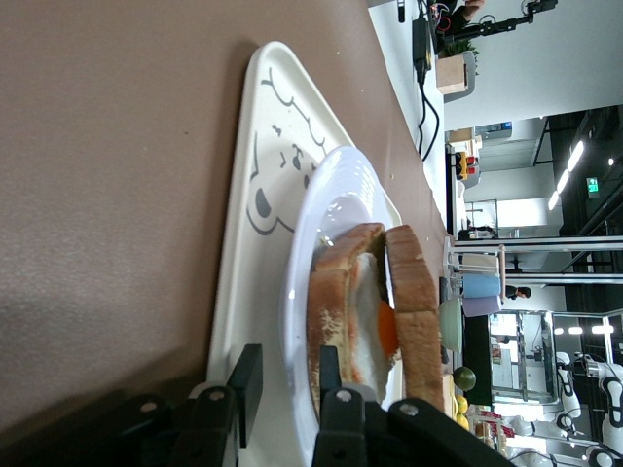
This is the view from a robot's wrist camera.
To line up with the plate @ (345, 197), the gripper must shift right.
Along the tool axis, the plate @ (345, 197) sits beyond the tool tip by 9.3 cm.
